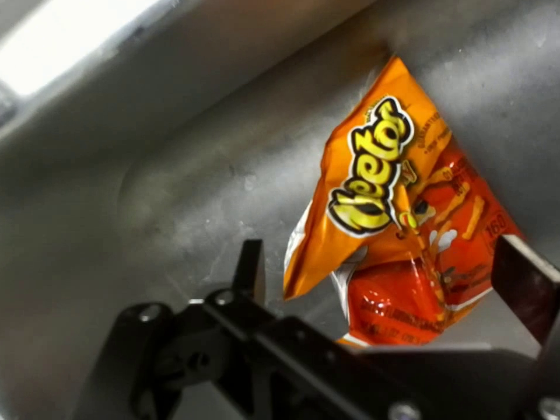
Please determine whether pixel 84,347 is closer to the camera than pixel 552,282.
No
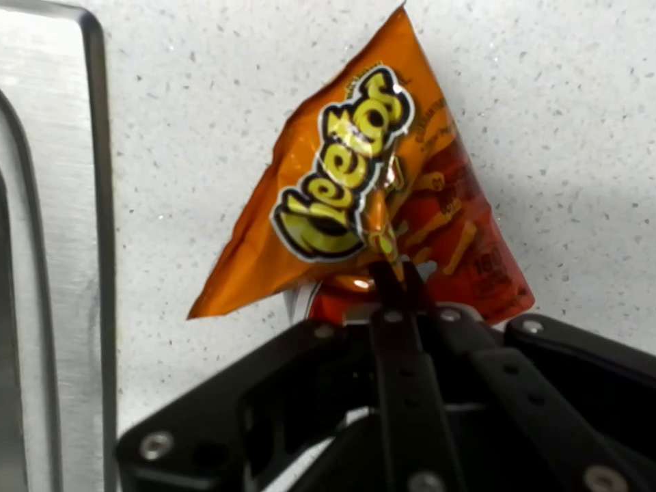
Please determine whether pixel 398,101 is closer to the camera than pixel 244,163.
Yes
